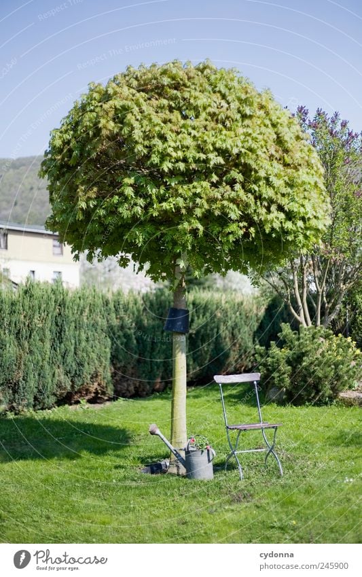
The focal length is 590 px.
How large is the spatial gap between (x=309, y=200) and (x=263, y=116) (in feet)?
3.64

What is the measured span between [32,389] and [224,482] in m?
5.86

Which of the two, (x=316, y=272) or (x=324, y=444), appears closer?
(x=324, y=444)

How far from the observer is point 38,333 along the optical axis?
11633mm

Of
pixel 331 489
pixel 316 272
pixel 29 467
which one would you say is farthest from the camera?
pixel 316 272

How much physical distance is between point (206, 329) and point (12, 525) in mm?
9847

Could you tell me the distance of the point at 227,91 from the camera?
6652 millimetres

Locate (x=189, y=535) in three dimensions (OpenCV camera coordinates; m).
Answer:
(0.07, 2.23, 5.27)

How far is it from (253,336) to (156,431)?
30.9 feet

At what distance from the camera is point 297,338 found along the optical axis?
1166 cm

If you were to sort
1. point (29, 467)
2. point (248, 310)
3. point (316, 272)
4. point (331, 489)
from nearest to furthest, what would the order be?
point (331, 489) → point (29, 467) → point (316, 272) → point (248, 310)

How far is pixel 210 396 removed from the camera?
1310 centimetres

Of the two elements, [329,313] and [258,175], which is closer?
[258,175]

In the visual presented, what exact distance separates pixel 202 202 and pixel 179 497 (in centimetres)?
317

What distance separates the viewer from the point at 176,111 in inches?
257

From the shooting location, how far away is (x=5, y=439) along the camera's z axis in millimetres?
9266

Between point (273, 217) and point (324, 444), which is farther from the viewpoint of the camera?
point (324, 444)

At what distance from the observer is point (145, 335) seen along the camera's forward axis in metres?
14.3

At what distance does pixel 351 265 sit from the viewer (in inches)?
505

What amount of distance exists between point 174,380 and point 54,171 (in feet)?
9.88

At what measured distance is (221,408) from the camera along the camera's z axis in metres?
11.4

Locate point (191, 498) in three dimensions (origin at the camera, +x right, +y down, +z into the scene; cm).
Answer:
(11, 222, 620)

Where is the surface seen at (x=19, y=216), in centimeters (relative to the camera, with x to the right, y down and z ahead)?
(-1103, -491, 3994)
